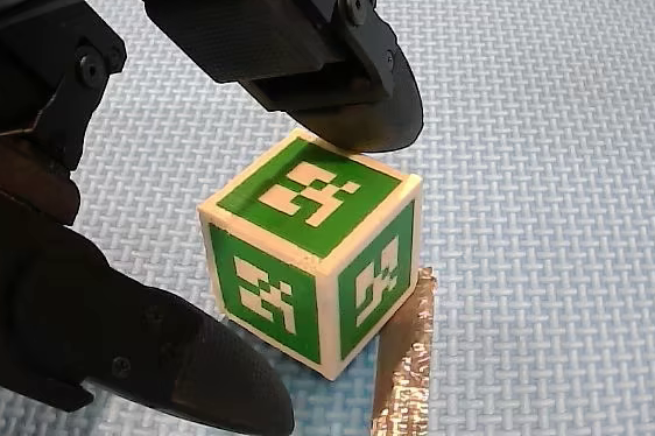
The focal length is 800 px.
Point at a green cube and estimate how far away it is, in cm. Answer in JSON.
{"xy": [312, 232], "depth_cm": 14.1}
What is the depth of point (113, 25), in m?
0.271
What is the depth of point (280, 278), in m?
0.142
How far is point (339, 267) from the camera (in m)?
0.136
